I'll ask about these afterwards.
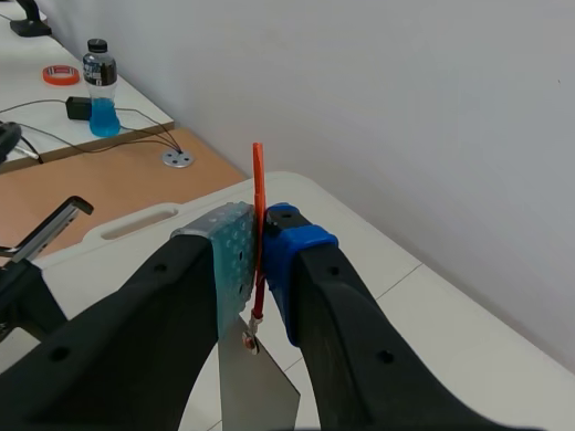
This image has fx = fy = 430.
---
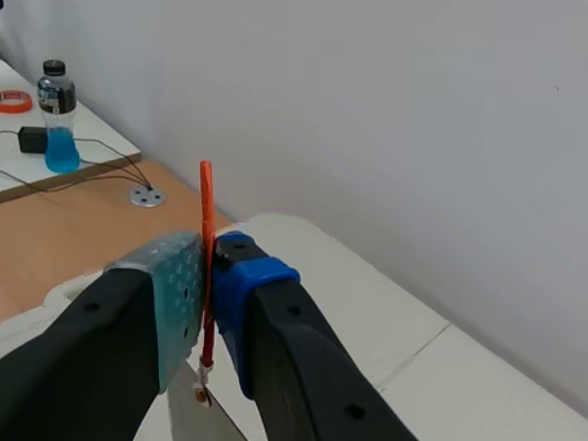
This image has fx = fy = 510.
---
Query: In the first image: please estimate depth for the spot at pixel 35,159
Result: Somewhere near 94.9 cm.
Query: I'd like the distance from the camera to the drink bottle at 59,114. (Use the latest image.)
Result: About 95.3 cm.
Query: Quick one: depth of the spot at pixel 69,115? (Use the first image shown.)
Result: Its depth is about 107.4 cm.
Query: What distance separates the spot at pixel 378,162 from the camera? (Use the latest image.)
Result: The camera is 74.8 cm from the spot at pixel 378,162.
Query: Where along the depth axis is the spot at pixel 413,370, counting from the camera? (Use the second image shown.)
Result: Roughly 52.3 cm from the viewpoint.
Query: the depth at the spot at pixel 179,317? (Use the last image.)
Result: It's about 11.3 cm away.
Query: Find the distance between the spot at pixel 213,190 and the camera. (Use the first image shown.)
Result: About 98.8 cm from the camera.
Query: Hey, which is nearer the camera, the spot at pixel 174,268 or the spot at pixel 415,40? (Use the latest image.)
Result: The spot at pixel 174,268 is the nearer one.
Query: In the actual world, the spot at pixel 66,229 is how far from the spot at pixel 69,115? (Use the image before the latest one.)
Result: I get 39.0 cm.
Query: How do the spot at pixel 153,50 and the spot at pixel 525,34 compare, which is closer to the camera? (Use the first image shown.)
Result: The spot at pixel 525,34 is closer.
